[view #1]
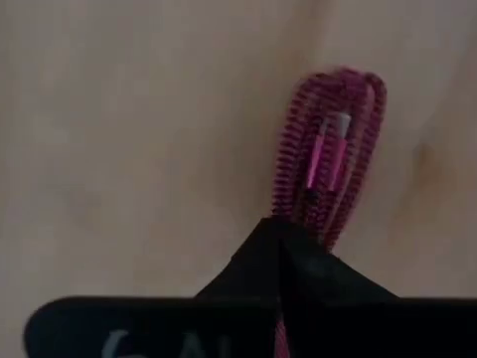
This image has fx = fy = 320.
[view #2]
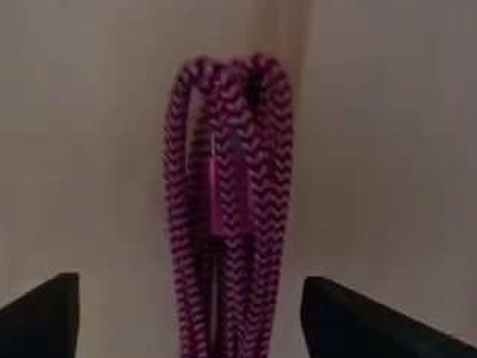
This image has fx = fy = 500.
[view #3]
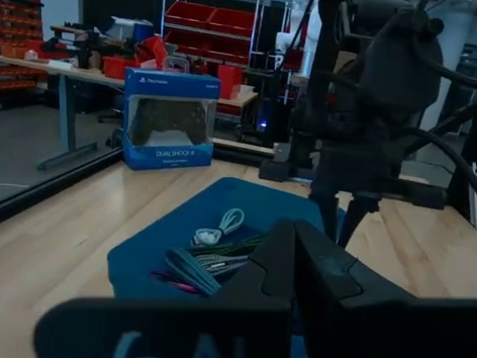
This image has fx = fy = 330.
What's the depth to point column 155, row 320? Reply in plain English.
Estimated at 35 mm.

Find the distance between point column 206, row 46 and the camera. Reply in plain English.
About 4274 mm.

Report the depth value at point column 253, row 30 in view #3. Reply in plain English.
The camera is 4063 mm from point column 253, row 30 in view #3.

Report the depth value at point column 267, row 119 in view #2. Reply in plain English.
Point column 267, row 119 in view #2 sits about 113 mm away.

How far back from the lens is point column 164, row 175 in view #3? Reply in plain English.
About 639 mm.

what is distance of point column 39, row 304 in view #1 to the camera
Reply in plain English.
The depth is 145 mm.

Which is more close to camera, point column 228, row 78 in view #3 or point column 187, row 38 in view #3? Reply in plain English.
The closer one is point column 228, row 78 in view #3.

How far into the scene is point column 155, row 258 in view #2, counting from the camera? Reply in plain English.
Its depth is about 124 mm.

